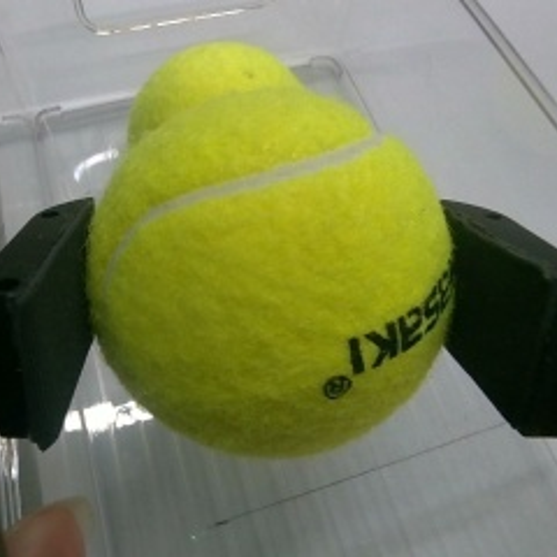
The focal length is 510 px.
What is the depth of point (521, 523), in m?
0.16
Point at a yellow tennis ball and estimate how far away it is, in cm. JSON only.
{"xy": [268, 261], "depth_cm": 7.7}
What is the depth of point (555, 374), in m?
0.08
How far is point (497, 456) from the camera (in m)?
0.17
